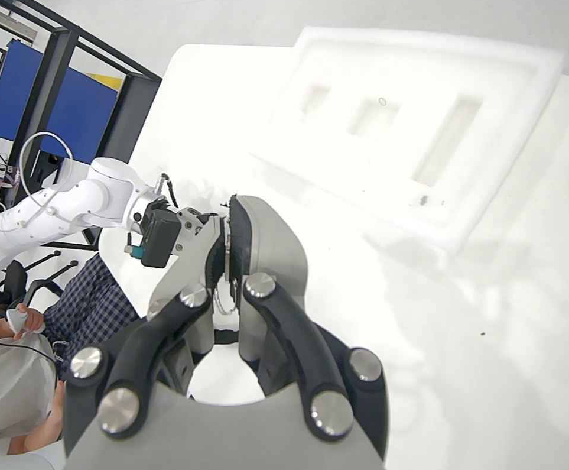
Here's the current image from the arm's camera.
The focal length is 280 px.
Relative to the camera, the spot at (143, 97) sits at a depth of one hundred ten centimetres.
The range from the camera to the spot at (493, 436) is twenty-eight centimetres.
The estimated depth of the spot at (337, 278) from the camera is thirty-eight centimetres.
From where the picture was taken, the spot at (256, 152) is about forty-two centimetres away.
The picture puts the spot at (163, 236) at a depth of thirty-two centimetres.
